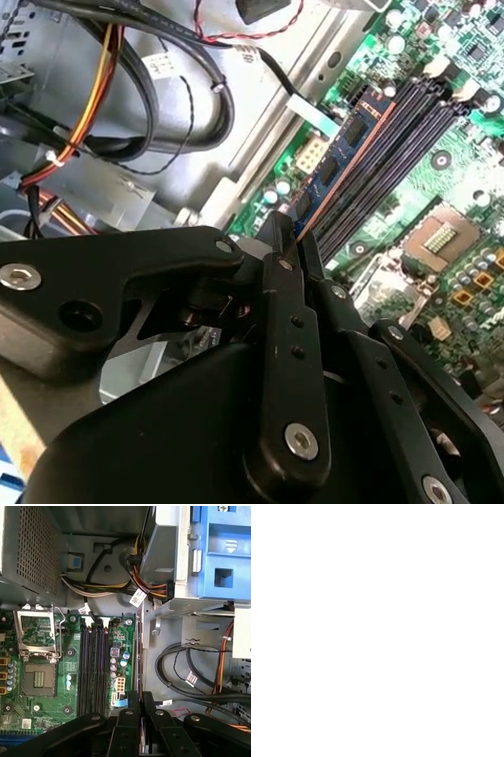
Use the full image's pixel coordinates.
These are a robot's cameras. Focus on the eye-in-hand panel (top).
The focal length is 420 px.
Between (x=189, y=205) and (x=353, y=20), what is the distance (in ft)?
0.493

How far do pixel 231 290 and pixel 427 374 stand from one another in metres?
0.053

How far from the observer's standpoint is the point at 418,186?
9.93 inches

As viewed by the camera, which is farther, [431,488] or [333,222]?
[333,222]

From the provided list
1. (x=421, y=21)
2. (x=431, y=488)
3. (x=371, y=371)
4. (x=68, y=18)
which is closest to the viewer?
(x=431, y=488)

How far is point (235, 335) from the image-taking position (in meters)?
0.108

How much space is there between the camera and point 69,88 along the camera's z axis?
251 millimetres

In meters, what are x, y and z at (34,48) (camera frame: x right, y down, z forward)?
(-0.123, -0.117, 0.240)

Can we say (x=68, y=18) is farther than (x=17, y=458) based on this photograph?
Yes

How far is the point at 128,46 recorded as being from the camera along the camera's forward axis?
207mm

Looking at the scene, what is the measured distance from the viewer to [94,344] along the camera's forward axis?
2.58 inches

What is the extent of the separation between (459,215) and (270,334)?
22.1 cm

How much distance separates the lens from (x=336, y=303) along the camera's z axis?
0.385ft

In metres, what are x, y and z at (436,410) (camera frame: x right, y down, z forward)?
(0.044, 0.037, 0.095)

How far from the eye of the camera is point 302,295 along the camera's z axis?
10.4 cm

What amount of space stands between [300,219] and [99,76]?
0.116m

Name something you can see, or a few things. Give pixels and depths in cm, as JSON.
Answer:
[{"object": "ram", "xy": [347, 137], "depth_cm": 15.2}]

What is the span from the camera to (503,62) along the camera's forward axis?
8.40 inches
